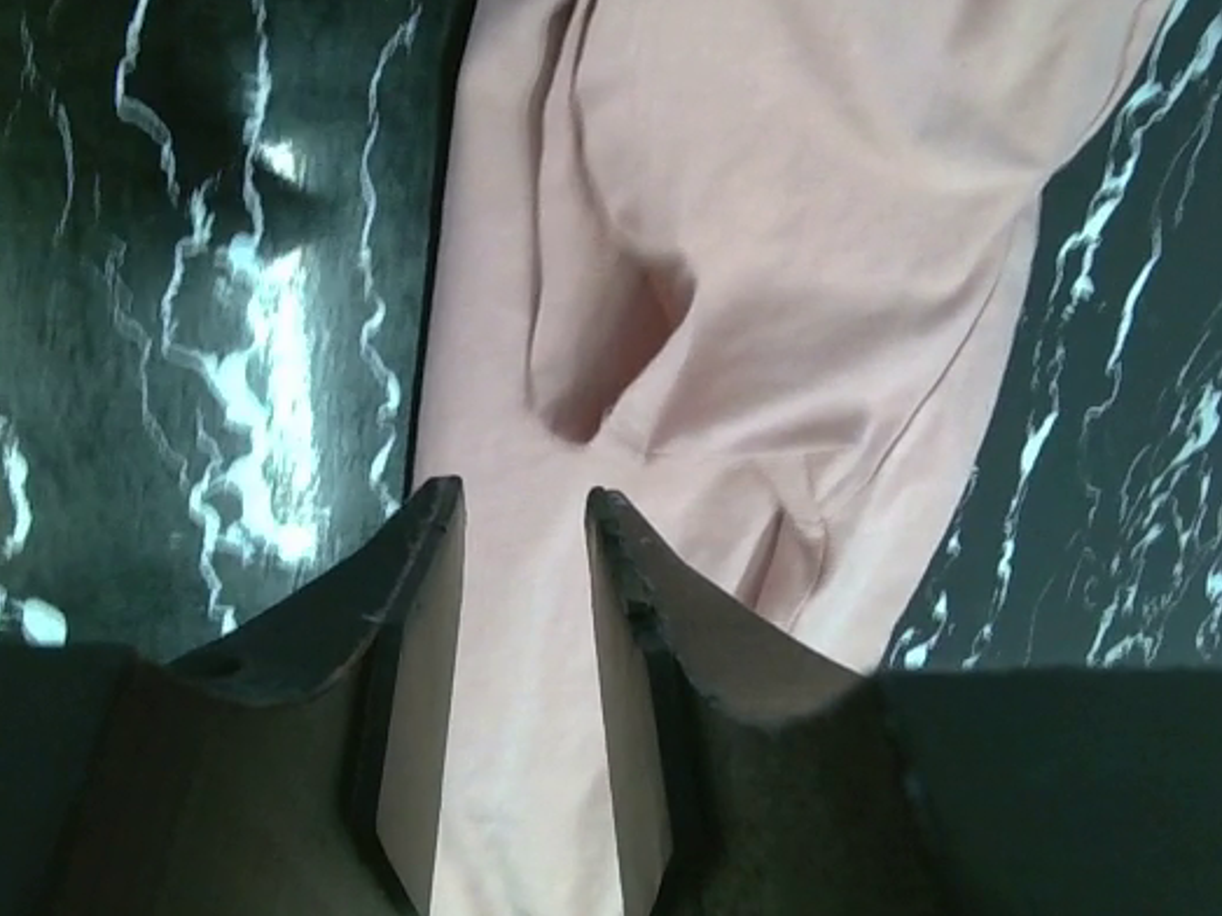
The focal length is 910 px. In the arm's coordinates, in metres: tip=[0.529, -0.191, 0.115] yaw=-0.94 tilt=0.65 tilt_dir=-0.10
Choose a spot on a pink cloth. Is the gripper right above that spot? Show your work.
Pink cloth: pixel (786, 68)
Going straight down, the gripper lands at: (354, 326)
Offset right in the image ≈ 0.114 m
Offset up in the image ≈ 0.061 m
Image right, in the arm's axes = (cos(yaw), sin(yaw)) = (cos(-0.94), sin(-0.94)) = (0.590, -0.808)
Image up, in the arm's axes = (-sin(yaw), cos(yaw)) = (0.808, 0.590)
Move = offset right · image right + offset up · image up = 0.114 · (0.590, -0.808) + 0.061 · (0.808, 0.590) = (0.117, -0.056) m
New position = tip + move = (0.529, -0.191) + (0.117, -0.056) = (0.646, -0.247) m
Length of the move = √(0.117² + (-0.056)²) = 0.130 m
Lined up (within 0.02 m)? 0.130 ≥ 0.02, so no
